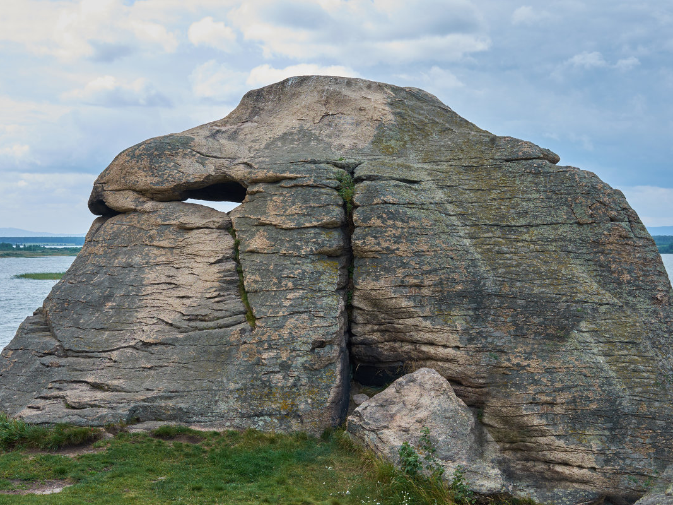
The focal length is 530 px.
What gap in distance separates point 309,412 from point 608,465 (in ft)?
23.8

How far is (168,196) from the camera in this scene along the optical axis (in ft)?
56.6

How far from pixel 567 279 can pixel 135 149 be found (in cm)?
1397

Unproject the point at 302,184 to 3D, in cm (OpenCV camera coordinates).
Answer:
(-104, -206, 1615)

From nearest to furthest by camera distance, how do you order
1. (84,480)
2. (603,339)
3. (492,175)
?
(84,480), (603,339), (492,175)

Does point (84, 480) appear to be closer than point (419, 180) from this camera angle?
Yes

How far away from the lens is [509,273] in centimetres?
1460

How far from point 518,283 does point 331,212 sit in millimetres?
5592

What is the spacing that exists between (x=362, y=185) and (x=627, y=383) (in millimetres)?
8703

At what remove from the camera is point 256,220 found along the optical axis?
16161 mm

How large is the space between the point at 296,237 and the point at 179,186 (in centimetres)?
442

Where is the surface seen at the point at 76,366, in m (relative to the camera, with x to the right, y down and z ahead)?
(-7.11, 3.11, 14.53)

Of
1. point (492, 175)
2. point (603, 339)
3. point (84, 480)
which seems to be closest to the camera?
point (84, 480)

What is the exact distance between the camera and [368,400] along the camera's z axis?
13.9 meters

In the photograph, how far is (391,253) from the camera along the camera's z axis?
15116 mm

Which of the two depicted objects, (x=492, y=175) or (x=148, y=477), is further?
(x=492, y=175)

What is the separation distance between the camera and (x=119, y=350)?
579 inches

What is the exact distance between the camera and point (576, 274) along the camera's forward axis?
47.4ft

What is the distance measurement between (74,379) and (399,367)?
892 cm

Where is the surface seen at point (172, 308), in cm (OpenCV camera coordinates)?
(-472, 162, 1531)

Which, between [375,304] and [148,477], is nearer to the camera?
[148,477]

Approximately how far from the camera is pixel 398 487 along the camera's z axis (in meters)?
11.2

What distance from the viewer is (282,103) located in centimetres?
1996
